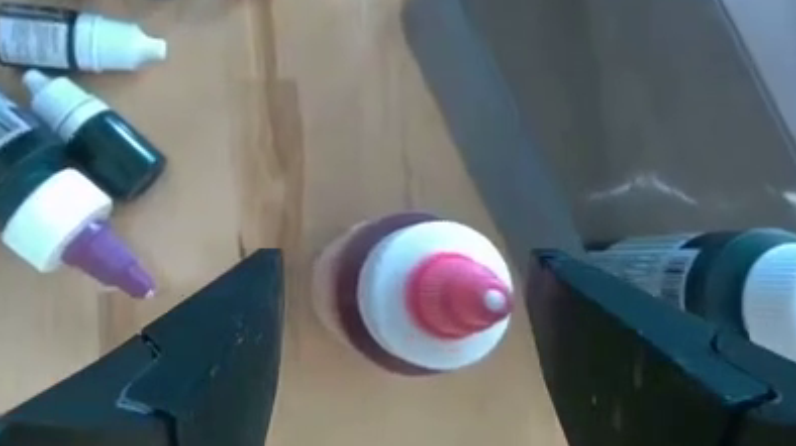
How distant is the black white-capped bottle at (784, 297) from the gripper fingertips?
73 mm.
